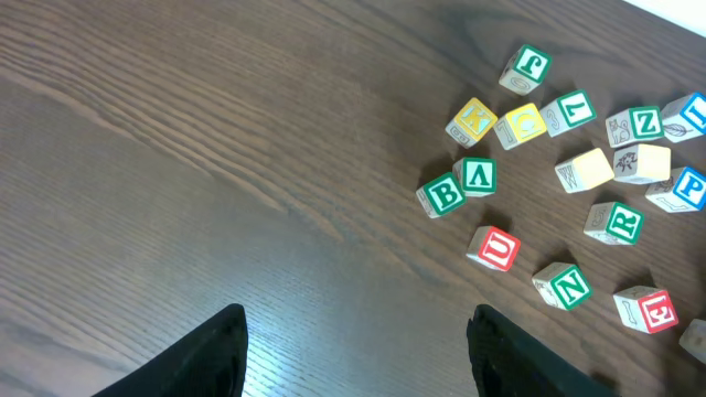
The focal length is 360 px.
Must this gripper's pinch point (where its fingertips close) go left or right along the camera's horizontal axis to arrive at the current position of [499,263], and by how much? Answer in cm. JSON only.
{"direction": "right", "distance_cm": 12.4}

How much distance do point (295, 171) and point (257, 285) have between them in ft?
0.362

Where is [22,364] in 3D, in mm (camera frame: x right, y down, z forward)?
(-293, 146, 313)

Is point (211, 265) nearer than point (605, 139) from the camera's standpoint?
Yes

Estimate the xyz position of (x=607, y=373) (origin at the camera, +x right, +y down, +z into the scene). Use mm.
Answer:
(233, 162, 329)

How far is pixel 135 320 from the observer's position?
0.320 meters

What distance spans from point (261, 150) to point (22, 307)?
25.5 centimetres

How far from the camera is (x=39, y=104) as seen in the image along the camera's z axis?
1.115 feet

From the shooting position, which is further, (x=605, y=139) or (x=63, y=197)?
(x=605, y=139)

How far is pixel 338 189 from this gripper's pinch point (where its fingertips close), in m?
0.249

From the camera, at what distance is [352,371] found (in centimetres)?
32.2

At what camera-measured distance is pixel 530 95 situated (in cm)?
35.7

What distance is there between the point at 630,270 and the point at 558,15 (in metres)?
0.266

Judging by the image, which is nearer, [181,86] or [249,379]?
[249,379]

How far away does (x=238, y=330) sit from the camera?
90mm

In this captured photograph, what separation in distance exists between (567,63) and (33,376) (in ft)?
1.908

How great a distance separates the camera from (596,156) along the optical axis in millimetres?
320

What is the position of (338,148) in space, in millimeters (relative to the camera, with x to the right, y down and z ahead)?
(-17, -49, 344)

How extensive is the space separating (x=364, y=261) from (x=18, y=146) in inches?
13.54

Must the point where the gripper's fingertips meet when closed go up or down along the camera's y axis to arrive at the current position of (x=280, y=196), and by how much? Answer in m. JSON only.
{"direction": "up", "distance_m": 0.036}

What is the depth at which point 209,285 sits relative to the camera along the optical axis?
12.83 inches

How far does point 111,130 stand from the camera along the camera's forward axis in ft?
1.113

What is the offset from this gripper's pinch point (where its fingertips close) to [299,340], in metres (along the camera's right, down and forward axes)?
(-0.050, 0.094, 0.228)

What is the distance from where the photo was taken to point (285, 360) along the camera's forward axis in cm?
32.1

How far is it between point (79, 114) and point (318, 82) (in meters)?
0.230
